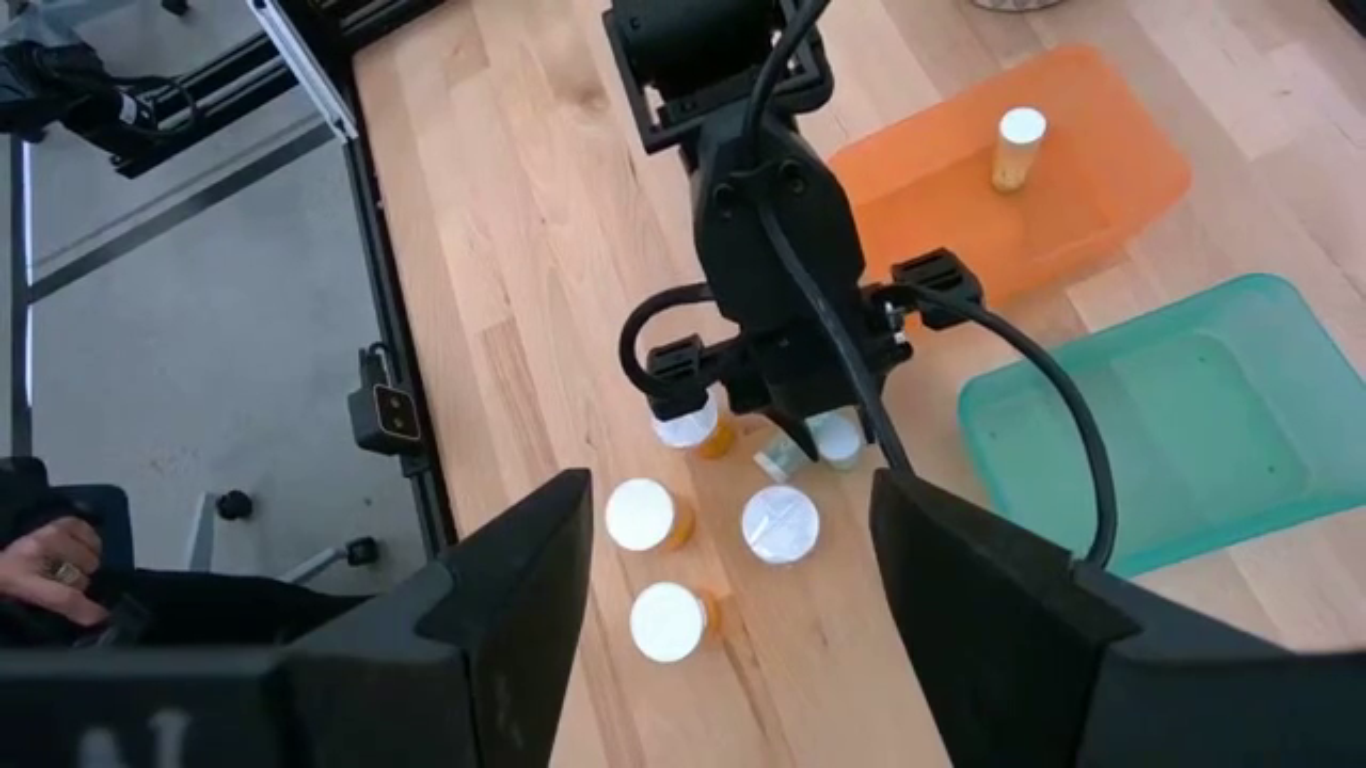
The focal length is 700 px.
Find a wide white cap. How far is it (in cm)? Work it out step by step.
Location: (666, 611)
Edge pixels: (668, 583), (668, 662)
Span in pixels = 662 - 583 = 79 px
Real span: about 4.5 cm
Distance from the camera = focal length * real span / span in pixels = 700 * 4.5 / 79 = 39.9 cm
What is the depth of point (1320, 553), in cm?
38.9
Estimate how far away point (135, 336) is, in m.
1.88
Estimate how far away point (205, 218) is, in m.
1.93
